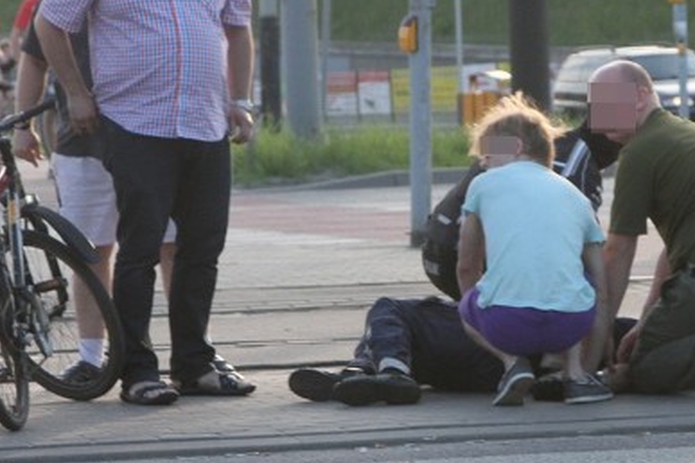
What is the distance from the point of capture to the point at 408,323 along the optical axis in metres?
9.75

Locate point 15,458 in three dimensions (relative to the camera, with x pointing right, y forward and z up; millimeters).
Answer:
(-1020, 8503, -698)

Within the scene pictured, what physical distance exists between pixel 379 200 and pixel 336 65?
38825 mm

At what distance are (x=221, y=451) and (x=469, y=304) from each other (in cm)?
132

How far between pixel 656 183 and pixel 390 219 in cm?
1120

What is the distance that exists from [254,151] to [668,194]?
642 inches

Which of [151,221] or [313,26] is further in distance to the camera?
[313,26]

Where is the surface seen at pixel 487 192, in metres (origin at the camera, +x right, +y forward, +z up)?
(0.49, 9.52, 0.13)

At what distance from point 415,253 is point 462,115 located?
54.1ft

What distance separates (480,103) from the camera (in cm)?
3134

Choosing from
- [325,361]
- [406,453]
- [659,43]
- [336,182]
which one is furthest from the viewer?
[659,43]

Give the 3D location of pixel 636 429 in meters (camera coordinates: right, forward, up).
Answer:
(0.93, 8.84, -0.64)

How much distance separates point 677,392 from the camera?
9.72 metres

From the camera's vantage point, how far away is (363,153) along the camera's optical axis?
26.2 m

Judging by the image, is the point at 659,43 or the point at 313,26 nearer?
the point at 313,26

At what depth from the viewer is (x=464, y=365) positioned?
9.72 metres

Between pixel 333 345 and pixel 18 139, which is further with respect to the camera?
pixel 333 345

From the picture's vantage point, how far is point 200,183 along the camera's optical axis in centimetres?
986

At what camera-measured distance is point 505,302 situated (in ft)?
30.7

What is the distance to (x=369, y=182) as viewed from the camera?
2540 cm

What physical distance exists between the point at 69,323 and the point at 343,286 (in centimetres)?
521

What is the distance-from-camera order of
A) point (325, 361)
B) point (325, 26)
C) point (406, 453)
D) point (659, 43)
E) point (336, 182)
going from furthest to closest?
point (659, 43) → point (325, 26) → point (336, 182) → point (325, 361) → point (406, 453)

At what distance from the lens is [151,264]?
972 centimetres
